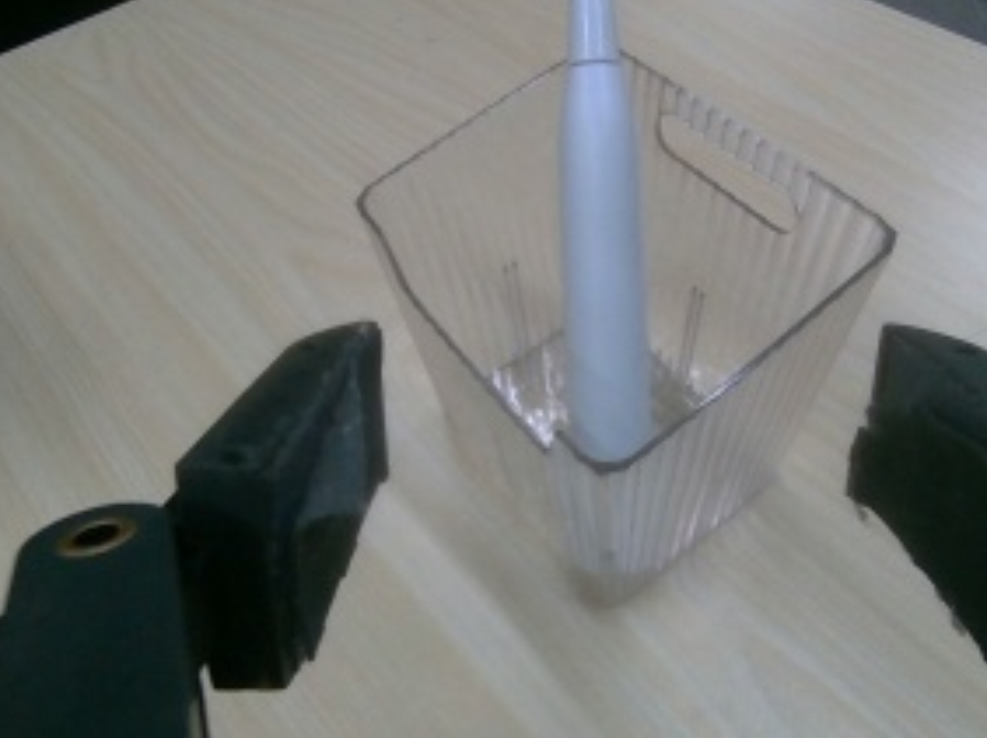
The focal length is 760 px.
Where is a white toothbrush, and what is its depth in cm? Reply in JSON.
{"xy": [603, 250], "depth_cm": 19.5}
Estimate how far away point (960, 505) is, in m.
0.080
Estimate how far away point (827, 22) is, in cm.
42.9
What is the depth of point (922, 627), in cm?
22.9
